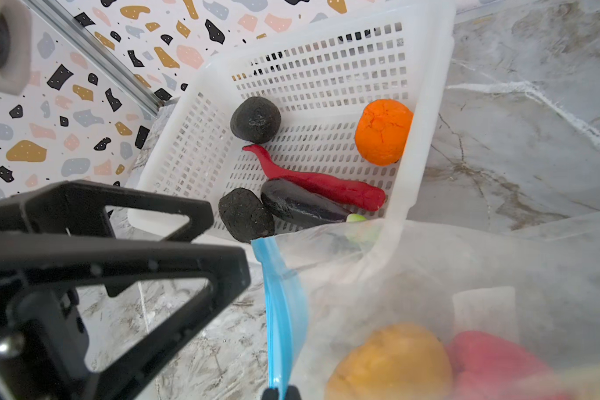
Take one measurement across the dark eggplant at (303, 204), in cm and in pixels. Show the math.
Actual size ~ 3.8 cm
Endpoints: (295, 224), (310, 192)
Apparent size = sqrt((310 - 295)**2 + (224 - 192)**2) = 35 px
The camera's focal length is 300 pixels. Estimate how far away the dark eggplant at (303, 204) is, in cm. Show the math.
Distance from the camera = focal length * actual size / apparent size = 300 * 3.8 / 35 = 32.6 cm
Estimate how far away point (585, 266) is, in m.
0.221
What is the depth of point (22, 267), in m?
0.071
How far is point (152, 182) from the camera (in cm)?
40.1
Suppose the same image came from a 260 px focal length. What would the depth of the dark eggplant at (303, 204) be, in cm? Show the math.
Distance from the camera = focal length * actual size / apparent size = 260 * 3.8 / 35 = 28.2 cm
